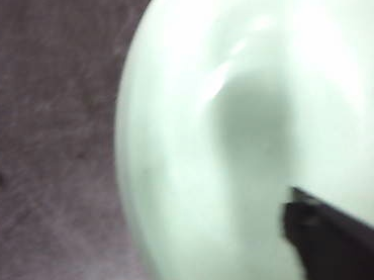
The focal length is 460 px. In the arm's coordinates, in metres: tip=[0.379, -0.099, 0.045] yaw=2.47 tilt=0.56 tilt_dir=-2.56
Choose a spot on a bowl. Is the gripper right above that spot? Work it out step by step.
Bowl: at (293, 92)
Going straight down, the gripper lands at: (138, 204)
Error right in the picture ≈ 0.070 m
Error up in the picture ≈ 0.042 m
Picture right, in the arm's axes = (cos(yaw), sin(yaw)) = (cos(2.47), sin(2.47)) = (-0.783, 0.622)
Picture up, in the arm's axes = (-sin(yaw), cos(yaw)) = (-0.622, -0.783)
Move = error right * picture right + error up * picture up = 0.070 * (-0.783, 0.622) + 0.042 * (-0.622, -0.783) = (-0.081, 0.011) m
Target = tip + move = (0.379, -0.099) + (-0.081, 0.011) = (0.298, -0.088) m
Length of the move = sqrt((-0.081)^2 + 0.011^2) = 0.082 m
Lined up (within 0.02 m)? 0.082 >= 0.02, so no
